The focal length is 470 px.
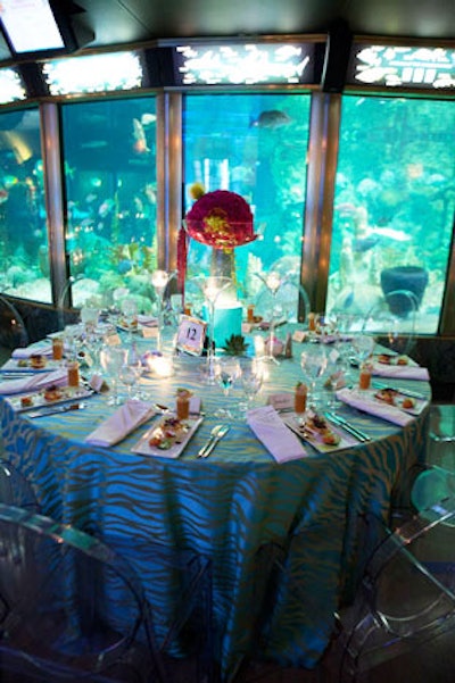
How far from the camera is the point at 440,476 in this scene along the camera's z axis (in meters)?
2.10

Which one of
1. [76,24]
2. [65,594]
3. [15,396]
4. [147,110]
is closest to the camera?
[65,594]

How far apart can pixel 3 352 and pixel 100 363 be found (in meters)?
2.39

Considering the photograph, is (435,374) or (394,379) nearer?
(394,379)

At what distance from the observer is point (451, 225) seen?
438 cm

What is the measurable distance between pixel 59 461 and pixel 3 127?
486cm

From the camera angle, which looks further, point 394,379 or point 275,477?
point 394,379

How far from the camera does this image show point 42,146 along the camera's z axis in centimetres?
489

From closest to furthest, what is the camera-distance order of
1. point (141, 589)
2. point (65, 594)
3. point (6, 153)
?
point (141, 589) → point (65, 594) → point (6, 153)

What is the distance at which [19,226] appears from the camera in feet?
17.7

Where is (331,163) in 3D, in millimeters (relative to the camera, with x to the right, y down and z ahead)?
(930, -1596, 4234)

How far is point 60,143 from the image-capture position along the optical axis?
4.88 metres

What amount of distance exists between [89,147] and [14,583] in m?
4.49

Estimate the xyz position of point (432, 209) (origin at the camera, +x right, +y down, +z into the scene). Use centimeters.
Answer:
(189, -122, 437)

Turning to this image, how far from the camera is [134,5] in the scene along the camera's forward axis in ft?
10.6

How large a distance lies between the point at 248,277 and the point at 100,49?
7.93 ft

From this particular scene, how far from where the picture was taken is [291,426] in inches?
69.6

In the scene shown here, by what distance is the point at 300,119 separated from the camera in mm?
4211

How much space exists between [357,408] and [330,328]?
1.06 meters

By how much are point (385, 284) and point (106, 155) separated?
3067 mm

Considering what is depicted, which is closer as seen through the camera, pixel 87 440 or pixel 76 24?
pixel 87 440

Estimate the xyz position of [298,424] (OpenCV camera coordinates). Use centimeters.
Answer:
(27, 31, 179)

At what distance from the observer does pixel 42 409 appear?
1.87 meters
